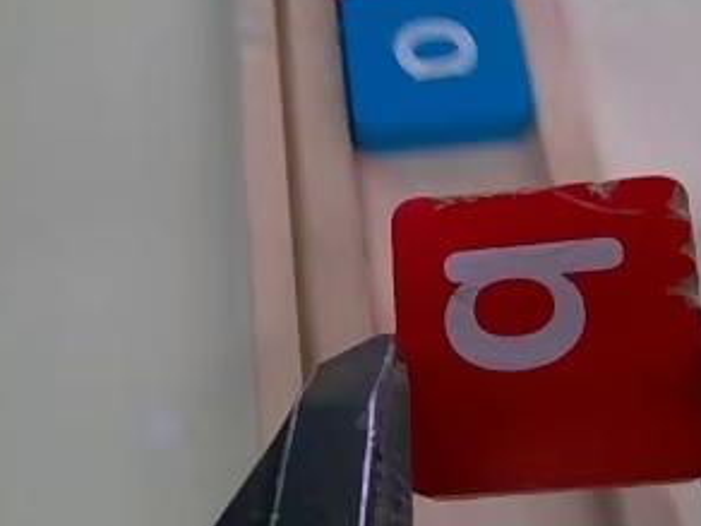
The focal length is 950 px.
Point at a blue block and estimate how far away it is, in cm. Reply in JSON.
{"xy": [438, 78], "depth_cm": 17.1}
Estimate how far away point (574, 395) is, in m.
0.093
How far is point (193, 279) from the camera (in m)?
0.161
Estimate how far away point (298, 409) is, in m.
0.081
